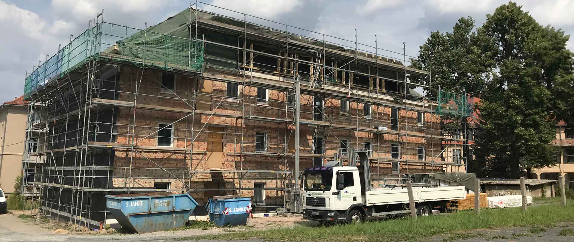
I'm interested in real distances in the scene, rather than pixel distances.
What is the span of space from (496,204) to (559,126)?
94.1ft

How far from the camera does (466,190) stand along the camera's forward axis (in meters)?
24.4

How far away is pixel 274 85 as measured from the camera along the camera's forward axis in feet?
71.6

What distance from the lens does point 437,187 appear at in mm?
19828

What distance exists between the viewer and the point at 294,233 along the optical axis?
13.8 metres

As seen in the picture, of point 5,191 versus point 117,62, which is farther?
point 5,191

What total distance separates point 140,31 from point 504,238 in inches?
652

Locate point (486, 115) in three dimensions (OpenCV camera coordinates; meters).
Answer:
(14.47, -0.40, 31.62)

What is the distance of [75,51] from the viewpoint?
66.0 feet

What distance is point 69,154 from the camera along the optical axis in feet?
71.5

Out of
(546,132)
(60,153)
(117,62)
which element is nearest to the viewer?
(117,62)

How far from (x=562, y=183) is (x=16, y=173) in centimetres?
3634

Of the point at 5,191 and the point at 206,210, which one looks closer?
the point at 206,210

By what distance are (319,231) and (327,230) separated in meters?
0.28

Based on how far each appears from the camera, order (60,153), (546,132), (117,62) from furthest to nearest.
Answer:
(546,132)
(60,153)
(117,62)

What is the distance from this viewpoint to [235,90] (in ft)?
72.7

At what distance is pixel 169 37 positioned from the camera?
1962 cm

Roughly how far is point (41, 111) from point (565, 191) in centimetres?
3649

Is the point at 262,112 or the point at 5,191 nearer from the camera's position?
the point at 262,112

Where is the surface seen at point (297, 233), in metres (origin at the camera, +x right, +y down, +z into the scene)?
(0.32, 3.56, 13.86)

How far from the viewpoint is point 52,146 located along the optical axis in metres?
23.7

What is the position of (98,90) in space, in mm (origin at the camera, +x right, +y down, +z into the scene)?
(-8607, -1399, 19922)

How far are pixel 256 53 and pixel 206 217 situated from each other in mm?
8825
